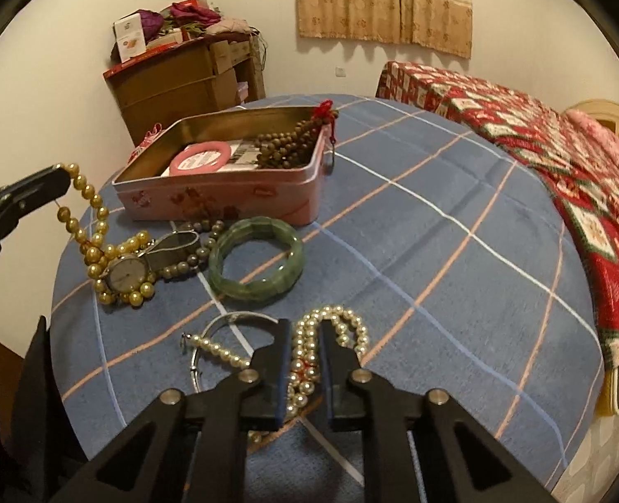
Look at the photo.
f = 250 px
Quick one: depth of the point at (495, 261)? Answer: I'd say 16.1 centimetres.
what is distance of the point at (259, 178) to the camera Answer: Close to 16.8 centimetres.
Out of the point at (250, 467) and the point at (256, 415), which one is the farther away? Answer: the point at (250, 467)
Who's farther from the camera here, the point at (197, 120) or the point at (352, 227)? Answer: The point at (197, 120) lies farther out.
